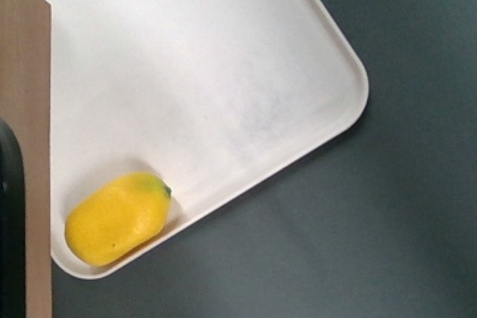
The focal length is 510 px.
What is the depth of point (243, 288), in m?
0.380
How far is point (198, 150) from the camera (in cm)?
38.3
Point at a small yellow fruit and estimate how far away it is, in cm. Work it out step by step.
Location: (123, 213)
Opposite edges: (71, 247), (166, 187)
Size in pixels = sqrt((166 - 71)^2 + (247 - 187)^2) = 112 px
Physical size: about 8.0 cm
Distance from the camera = focal length * physical size / size in pixels = 510 * 8.0 / 112 = 36.4 cm
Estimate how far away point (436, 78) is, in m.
0.351
